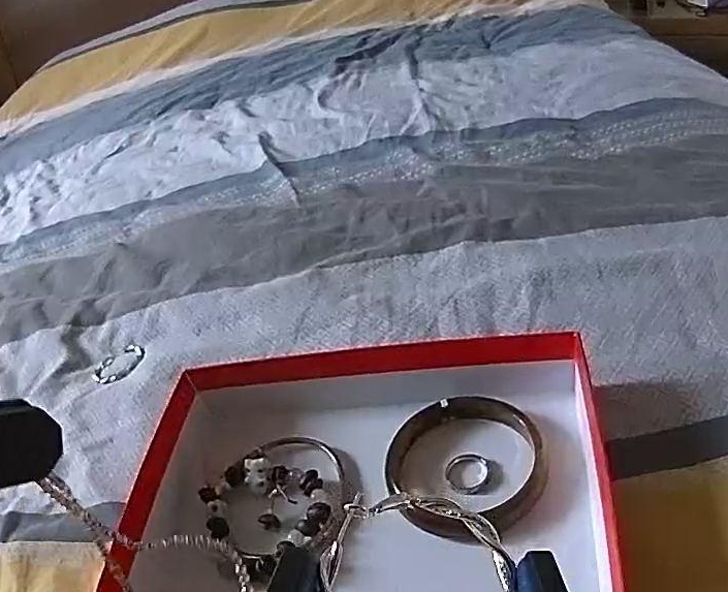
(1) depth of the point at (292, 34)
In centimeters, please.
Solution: 130.7 centimeters
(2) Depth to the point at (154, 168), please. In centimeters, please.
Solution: 77.8 centimeters
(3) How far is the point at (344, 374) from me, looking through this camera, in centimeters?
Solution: 31.8 centimeters
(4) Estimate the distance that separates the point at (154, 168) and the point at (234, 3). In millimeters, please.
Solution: 851 millimeters
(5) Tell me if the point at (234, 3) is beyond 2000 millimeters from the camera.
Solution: no
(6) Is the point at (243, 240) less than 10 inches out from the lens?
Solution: no
